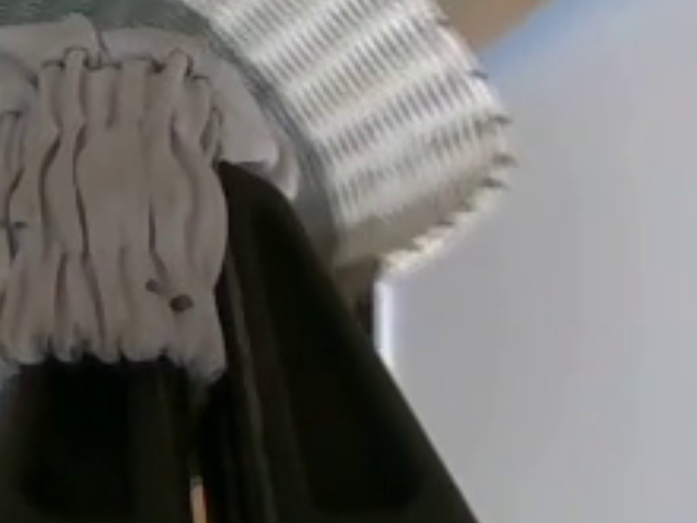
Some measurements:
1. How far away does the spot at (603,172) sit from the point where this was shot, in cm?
Around 100.1 cm.
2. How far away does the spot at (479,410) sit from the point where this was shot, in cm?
Around 102.8 cm.
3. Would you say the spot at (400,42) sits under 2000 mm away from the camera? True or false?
True.
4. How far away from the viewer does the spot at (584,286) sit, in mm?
Around 978 mm.
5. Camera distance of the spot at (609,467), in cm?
Around 90.6 cm.
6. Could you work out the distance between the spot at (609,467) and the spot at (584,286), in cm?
Around 16.1 cm.
